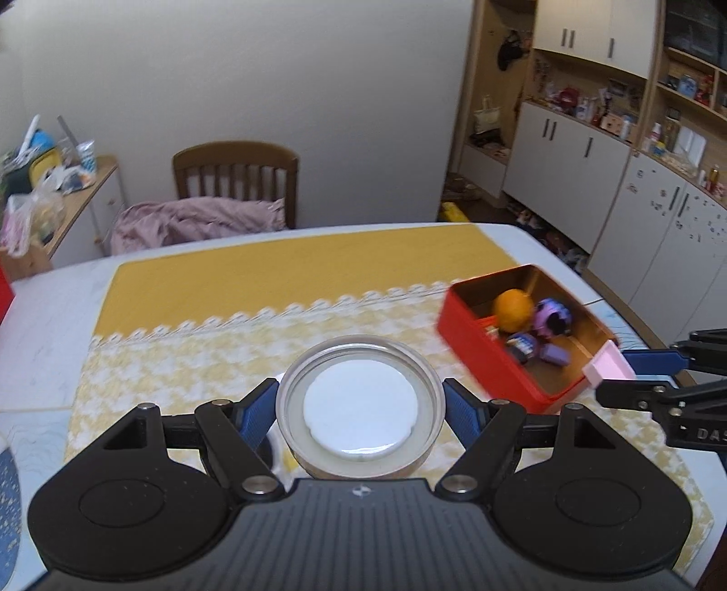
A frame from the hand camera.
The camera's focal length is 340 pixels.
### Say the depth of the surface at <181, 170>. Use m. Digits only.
0.945

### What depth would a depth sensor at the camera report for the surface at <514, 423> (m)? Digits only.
0.087

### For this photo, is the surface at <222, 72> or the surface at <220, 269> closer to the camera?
surface at <220, 269>

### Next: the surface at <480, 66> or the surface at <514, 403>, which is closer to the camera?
surface at <514, 403>

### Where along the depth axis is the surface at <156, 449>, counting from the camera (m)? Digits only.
0.065

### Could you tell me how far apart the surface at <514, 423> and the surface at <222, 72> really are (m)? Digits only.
1.157

